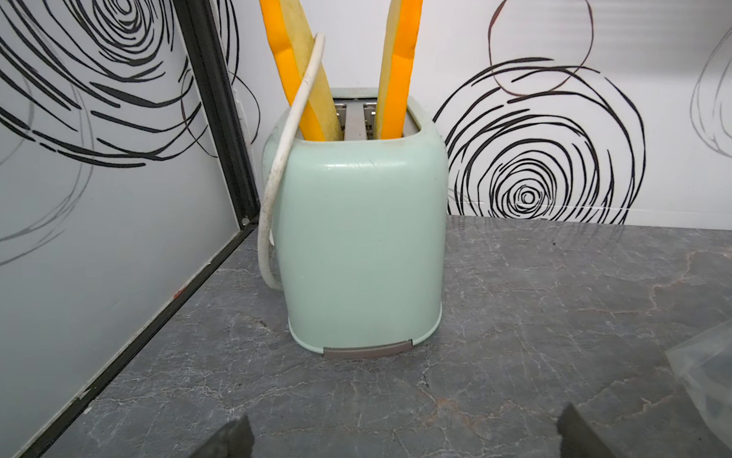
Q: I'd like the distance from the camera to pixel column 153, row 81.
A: That's 409 mm.
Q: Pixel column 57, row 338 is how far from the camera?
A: Roughly 317 mm.
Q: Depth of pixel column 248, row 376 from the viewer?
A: Depth: 274 mm.
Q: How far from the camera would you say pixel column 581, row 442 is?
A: Estimated at 75 mm.
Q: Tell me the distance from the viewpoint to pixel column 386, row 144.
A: The depth is 206 mm.
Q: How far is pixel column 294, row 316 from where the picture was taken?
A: The depth is 262 mm.
